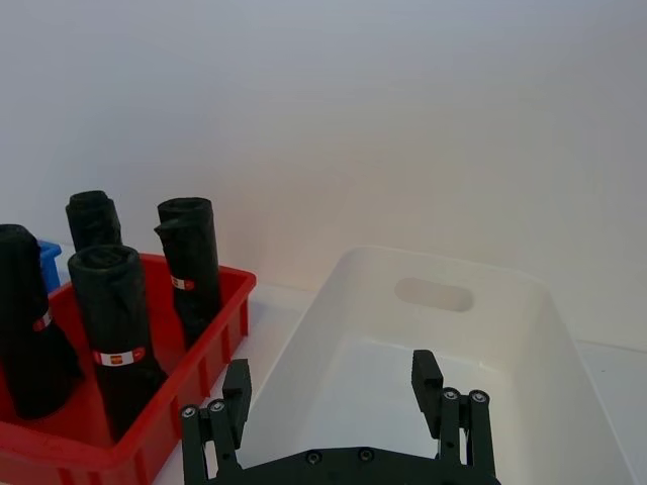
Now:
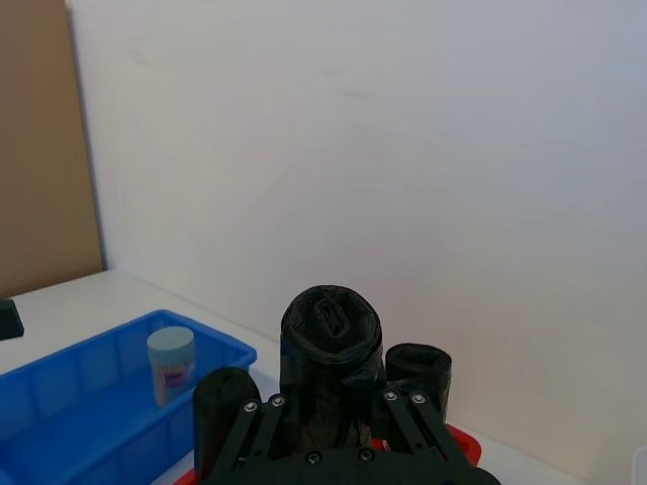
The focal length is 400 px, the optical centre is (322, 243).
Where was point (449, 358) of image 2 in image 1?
[210, 202]
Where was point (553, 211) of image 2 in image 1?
[292, 89]
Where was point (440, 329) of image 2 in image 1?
[229, 203]
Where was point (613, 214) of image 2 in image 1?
[329, 88]
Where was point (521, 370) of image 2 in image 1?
[290, 223]
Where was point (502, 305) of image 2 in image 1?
[270, 173]
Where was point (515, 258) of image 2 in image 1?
[272, 131]
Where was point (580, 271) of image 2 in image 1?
[316, 135]
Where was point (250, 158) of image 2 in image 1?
[18, 56]
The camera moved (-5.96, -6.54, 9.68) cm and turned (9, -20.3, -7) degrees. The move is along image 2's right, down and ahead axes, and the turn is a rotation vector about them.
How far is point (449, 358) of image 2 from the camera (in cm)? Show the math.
Match in image 1: (210, 202)
Lens distortion: small
Corrected for the turn = (210, 202) rotated by (-9, 20.3, 7) degrees = (356, 262)
Disparity in y = 262 − 358 = -96 px
Pixels from centre = 262 − 243 = 19 px
Depth = (focal length × move down − pixels from centre × move ahead) / disparity = (400 × (-6.54) − 19 × 9.68) / (-96) = (-2616 − 183.92) / (-96) = -2799.92 / (-96) = 29.2 cm
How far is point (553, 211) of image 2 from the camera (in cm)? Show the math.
Match in image 1: (292, 89)
Lens distortion: small
Corrected for the turn = (292, 89) rotated by (-9, 20.3, 7) degrees = (450, 159)
Disparity in x = 450 − 553 = -103 px
Pixels from centre = 450 − 322 = 128 px
Depth = (focal length × move right − pixels from centre × move ahead) / disparity = (400 × (-5.96) − 128 × 9.68) / (-103) = (-2384 − 1239.04) / (-103) = -3623.04 / (-103) = 35.2 cm
